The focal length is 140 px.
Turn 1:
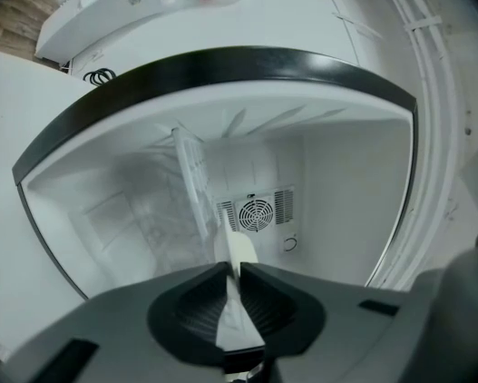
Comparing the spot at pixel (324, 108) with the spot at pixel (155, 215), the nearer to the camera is the spot at pixel (324, 108).
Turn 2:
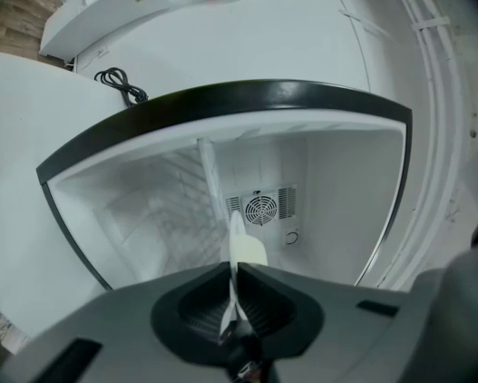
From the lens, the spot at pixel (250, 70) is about 0.373 m away.
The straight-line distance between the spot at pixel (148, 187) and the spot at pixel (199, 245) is 0.205 m.
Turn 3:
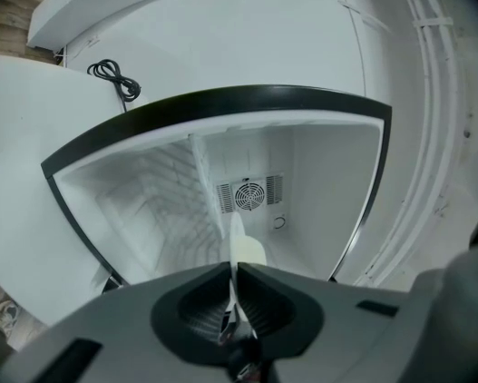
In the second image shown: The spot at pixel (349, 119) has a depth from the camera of 0.087 m.
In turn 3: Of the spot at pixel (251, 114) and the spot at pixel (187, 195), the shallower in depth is the spot at pixel (251, 114).
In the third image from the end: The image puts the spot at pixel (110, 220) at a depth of 0.162 m.
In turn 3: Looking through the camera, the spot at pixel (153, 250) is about 0.263 m away.
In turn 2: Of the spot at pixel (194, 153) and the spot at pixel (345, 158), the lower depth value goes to the spot at pixel (345, 158).
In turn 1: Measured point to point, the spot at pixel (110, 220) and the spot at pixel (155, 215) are 0.115 m apart.
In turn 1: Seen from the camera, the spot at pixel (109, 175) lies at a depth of 0.175 m.
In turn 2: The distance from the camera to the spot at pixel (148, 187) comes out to 0.269 m.
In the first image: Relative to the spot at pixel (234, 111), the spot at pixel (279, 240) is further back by 0.275 m.
